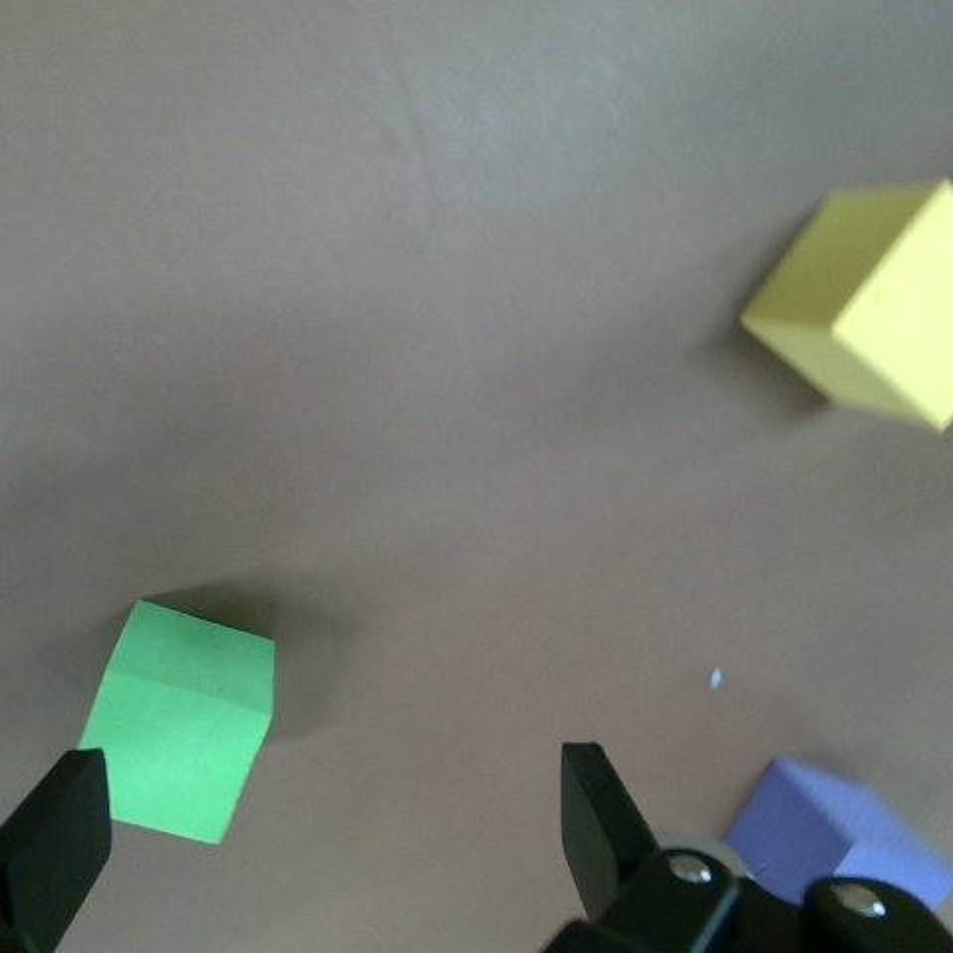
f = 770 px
Moving your eyes upward from the bottom of the picture, which do you hit first: the yellow block located at 902,300 or the purple block located at 838,834?
=> the purple block
If you guide a person sharing the camera's view toward the purple block located at 838,834 by clock directions, with 12 straight ahead, is it closer to 9 o'clock or 3 o'clock?
=> 3 o'clock
Suppose the picture is rotated 180 degrees. Which side of the gripper would the purple block located at 838,834 then be on, right or left?
=> left
If the gripper must avoid moving toward the yellow block located at 902,300, should it shift left or right in the camera image?
=> left
